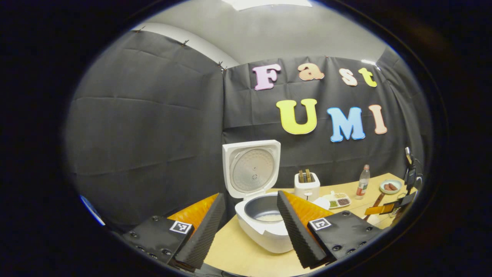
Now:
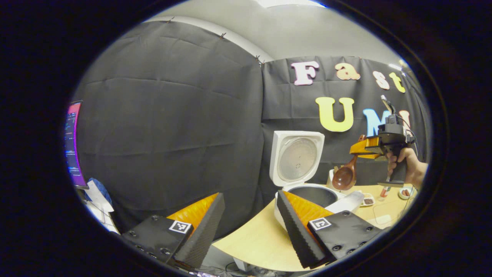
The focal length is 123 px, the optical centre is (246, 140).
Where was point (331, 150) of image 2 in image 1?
[296, 153]
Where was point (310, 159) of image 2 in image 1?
[267, 168]
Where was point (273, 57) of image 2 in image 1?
[239, 61]
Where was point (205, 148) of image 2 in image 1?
[166, 163]
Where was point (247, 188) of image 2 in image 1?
hidden
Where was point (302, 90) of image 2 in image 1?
[263, 94]
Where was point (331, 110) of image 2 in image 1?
[293, 113]
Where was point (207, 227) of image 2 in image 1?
on the gripper
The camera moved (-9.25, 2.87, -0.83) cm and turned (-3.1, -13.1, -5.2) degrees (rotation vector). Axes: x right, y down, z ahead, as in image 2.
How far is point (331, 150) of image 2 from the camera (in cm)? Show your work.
In image 1: (296, 153)
Lens distortion: too large to triangulate
Depth by eye ~ 82.1 cm
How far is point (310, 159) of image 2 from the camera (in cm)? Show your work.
In image 1: (267, 168)
Lens distortion: too large to triangulate
Depth by eye ~ 51.1 cm
